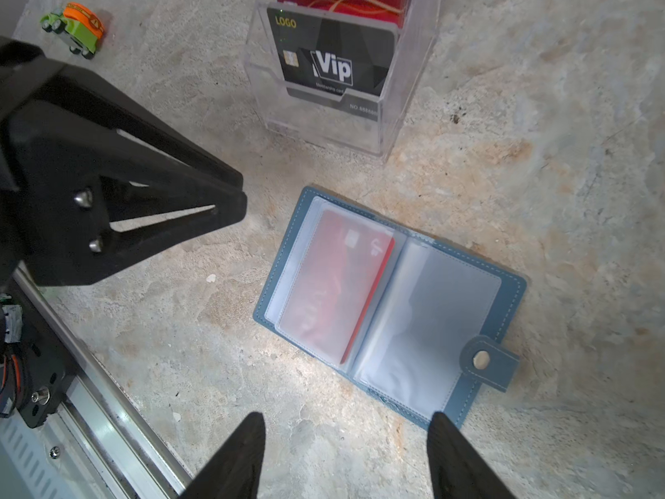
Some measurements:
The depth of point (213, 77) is 26.5 cm.
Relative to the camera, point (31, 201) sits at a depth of 10.0 cm.
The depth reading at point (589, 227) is 16.1 cm.
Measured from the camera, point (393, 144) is 20.4 cm away.
